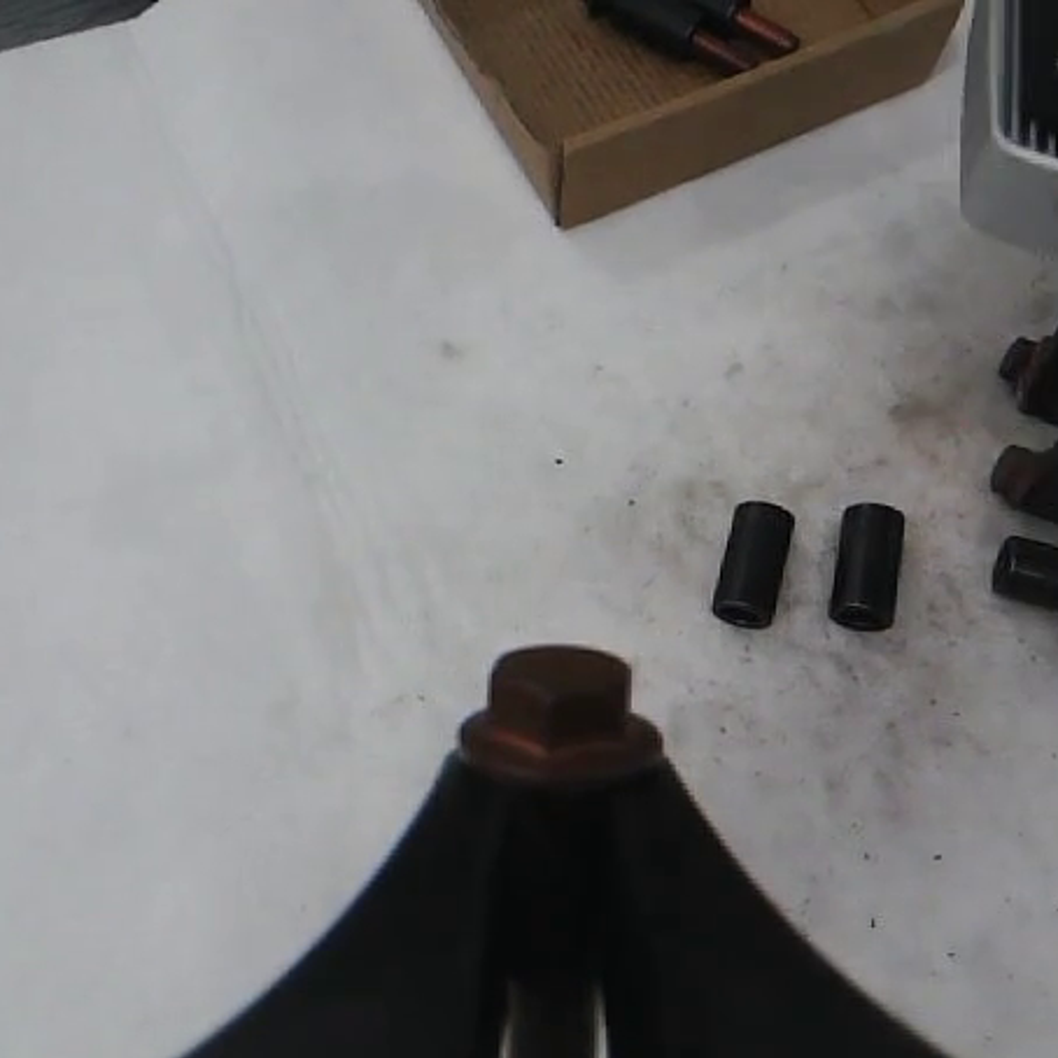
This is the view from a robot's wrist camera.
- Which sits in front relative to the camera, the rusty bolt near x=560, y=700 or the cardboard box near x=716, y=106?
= rusty bolt
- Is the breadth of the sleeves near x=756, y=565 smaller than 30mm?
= Yes
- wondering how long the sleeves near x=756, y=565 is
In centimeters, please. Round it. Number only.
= 4
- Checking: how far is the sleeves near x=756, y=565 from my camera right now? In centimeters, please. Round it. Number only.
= 33
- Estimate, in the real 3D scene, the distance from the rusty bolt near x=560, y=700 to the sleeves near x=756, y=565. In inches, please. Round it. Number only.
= 9
